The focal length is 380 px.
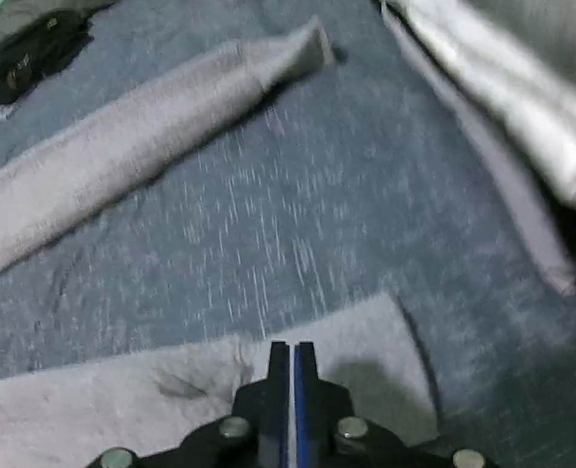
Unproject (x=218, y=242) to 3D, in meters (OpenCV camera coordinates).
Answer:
(-0.047, 0.006, 0.248)

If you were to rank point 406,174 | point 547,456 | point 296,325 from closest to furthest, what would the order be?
point 547,456
point 296,325
point 406,174

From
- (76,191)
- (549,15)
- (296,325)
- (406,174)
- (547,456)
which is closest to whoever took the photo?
(549,15)

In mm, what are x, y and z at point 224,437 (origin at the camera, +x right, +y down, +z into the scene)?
(-14, 44, 71)

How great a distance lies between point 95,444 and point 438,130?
28.9 cm

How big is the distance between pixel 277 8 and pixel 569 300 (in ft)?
1.510

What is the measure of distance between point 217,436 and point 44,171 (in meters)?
0.419

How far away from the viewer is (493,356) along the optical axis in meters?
0.148

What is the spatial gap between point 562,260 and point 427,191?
0.090 metres

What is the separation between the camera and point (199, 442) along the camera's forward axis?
0.069m

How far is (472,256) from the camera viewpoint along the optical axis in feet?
0.588

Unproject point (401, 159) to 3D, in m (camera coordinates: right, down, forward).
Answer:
(0.073, -0.049, 0.229)

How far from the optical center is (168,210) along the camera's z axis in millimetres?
282

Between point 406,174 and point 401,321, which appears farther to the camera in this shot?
point 406,174

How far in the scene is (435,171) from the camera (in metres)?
0.215

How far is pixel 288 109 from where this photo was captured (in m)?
0.297

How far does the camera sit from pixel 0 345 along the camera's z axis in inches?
10.66

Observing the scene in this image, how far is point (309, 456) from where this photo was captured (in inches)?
2.70

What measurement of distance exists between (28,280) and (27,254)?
0.031 meters

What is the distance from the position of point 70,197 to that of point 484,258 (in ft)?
1.116

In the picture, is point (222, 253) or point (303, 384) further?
point (222, 253)

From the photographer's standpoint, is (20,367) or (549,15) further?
(20,367)

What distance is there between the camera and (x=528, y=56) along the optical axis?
105mm
